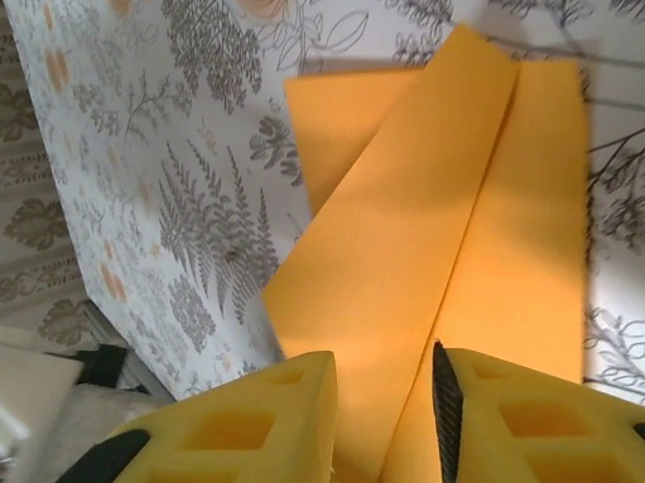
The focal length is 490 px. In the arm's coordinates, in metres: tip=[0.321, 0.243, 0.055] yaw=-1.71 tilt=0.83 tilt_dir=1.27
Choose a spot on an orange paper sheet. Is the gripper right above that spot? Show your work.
Orange paper sheet: pixel (506, 298)
Going straight down, the gripper lands at: (510, 292)
Gap right in the image ≈ -0.001 m
Gap up in the image ≈ -0.002 m
Image right, in the arm's axes = (cos(yaw), sin(yaw)) = (cos(-1.71), sin(-1.71)) = (-0.139, -0.990)
Image up, in the arm's axes = (-sin(yaw), cos(yaw)) = (0.990, -0.139)
Move = gap right · image right + gap up · image up = -0.001 · (-0.139, -0.990) + (-0.002) · (0.990, -0.139) = (-0.002, 0.001) m
New position = tip + move = (0.321, 0.243) + (-0.002, 0.001) = (0.319, 0.244) m
Distance to move = √((-0.002)² + 0.001²) = 0.002 m
Lined up (within 0.02 m)? 0.002 < 0.02, so yes
